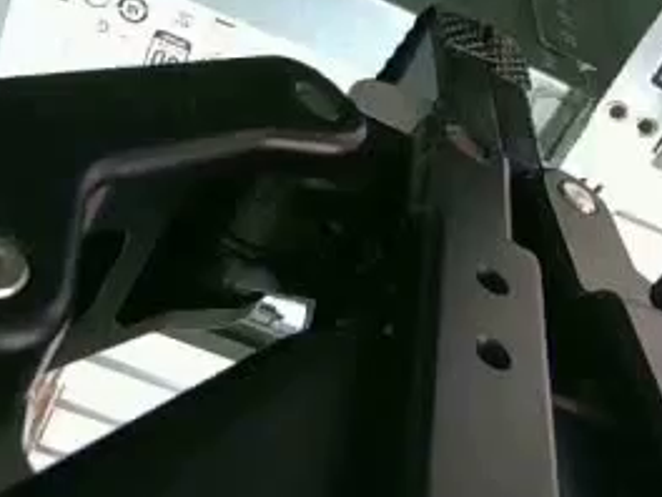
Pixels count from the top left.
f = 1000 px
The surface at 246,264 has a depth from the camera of 11 centimetres.
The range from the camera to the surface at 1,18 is 22 centimetres.
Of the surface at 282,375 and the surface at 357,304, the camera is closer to the surface at 282,375.
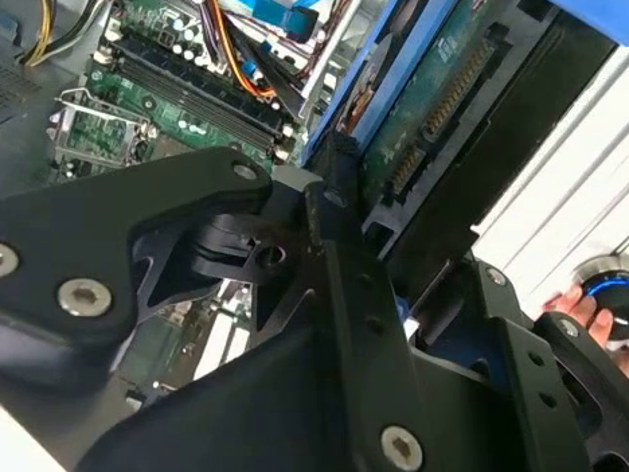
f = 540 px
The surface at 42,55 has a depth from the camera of 40 centimetres.
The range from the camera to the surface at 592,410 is 10 centimetres.
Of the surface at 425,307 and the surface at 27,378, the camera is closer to the surface at 27,378.
